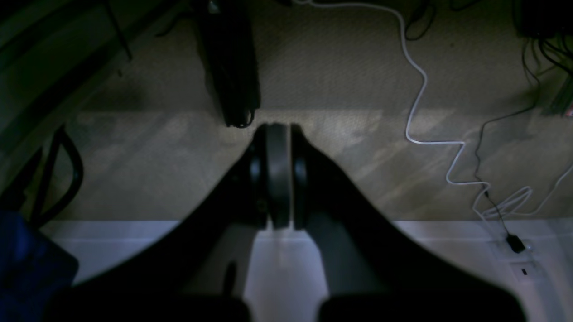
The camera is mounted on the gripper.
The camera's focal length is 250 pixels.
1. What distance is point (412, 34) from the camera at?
About 59.0 cm.
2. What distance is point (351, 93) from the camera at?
About 69.5 cm.
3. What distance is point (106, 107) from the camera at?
About 71.1 cm.
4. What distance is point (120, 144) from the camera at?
About 80.5 cm.
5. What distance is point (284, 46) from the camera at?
About 60.1 cm.
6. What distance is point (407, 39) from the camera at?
About 59.8 cm.
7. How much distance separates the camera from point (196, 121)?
About 75.5 cm.
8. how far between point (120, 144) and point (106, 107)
About 14.1 cm.
